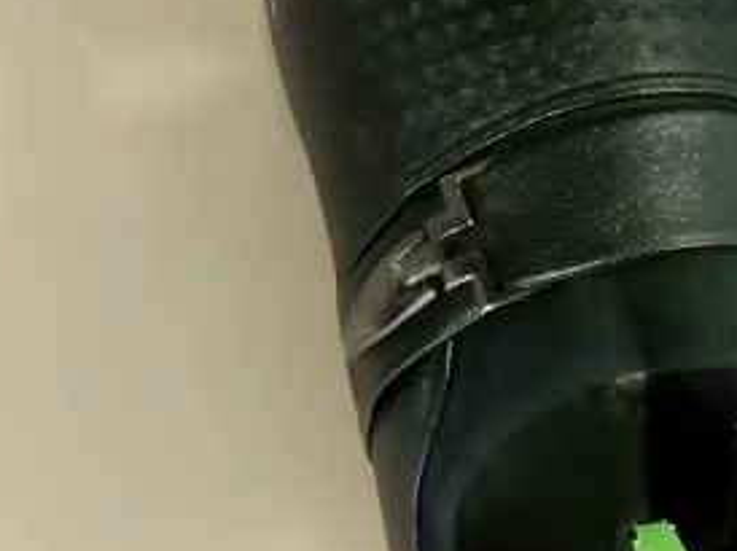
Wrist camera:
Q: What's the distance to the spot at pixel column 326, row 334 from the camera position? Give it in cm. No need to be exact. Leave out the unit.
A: 23
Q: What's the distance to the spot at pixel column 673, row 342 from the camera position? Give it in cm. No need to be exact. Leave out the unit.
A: 14
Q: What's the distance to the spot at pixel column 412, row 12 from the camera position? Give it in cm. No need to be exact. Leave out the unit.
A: 16
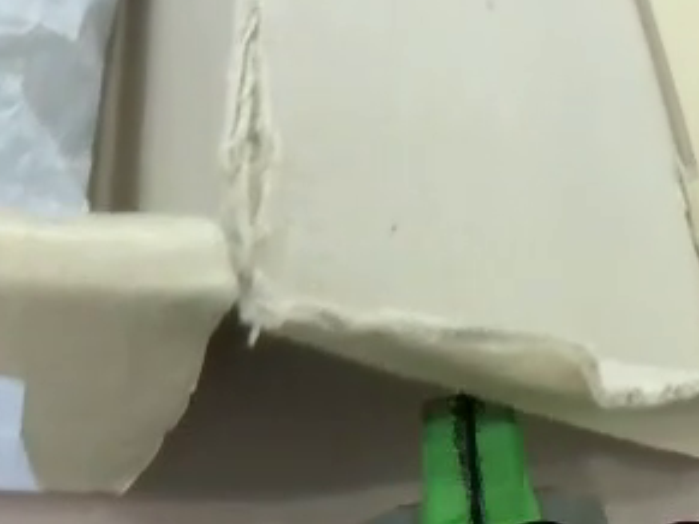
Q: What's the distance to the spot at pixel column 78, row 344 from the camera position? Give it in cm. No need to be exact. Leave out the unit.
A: 8
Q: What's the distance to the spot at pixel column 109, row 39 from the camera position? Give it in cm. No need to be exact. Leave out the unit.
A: 16
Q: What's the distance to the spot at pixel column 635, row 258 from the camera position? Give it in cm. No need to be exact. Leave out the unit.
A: 18
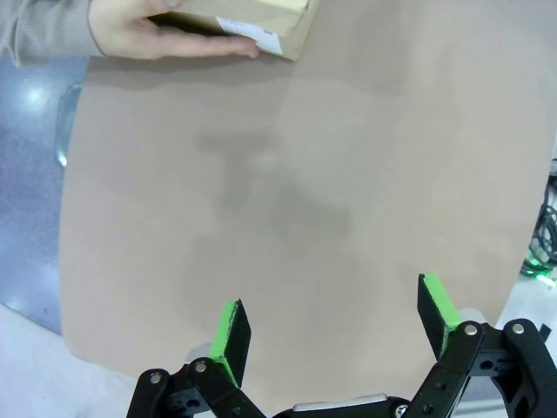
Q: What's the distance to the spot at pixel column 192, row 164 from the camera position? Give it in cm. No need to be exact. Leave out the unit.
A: 31
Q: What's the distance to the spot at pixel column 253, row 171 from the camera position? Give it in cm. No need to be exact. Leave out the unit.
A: 32
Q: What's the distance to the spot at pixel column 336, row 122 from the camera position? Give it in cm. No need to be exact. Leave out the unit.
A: 31
